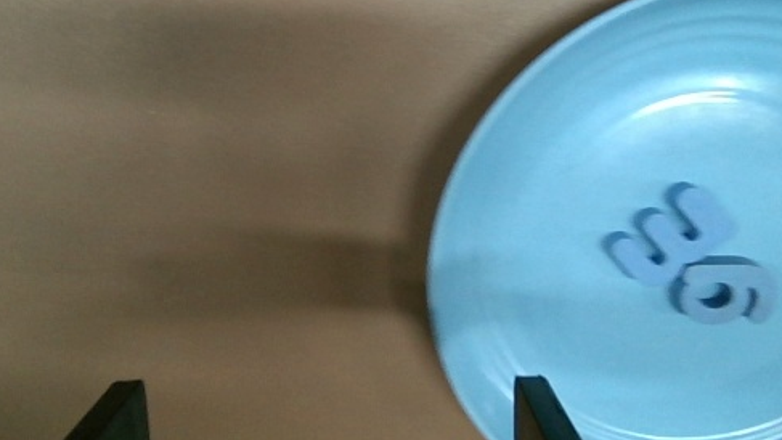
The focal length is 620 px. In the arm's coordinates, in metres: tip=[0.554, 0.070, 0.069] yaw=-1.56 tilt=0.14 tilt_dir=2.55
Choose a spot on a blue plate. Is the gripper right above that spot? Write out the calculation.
Blue plate: at (734, 84)
Where the gripper would land: (357, 272)
Gap right in the image ≈ 0.129 m
Gap up in the image ≈ 0.072 m
Image right, in the arm's axes = (cos(yaw), sin(yaw)) = (cos(-1.56), sin(-1.56)) = (0.011, -1.000)
Image up, in the arm's axes = (-sin(yaw), cos(yaw)) = (1.000, 0.011)
Move = gap right · image right + gap up · image up = 0.129 · (0.011, -1.000) + 0.072 · (1.000, 0.011) = (0.073, -0.128) m
Goal = tip + move = (0.554, 0.070) + (0.073, -0.128) = (0.627, -0.058) m
Length of the move = √(0.073² + (-0.128)²) = 0.147 m
Lined up (within 0.02 m)? 0.147 ≥ 0.02, so no
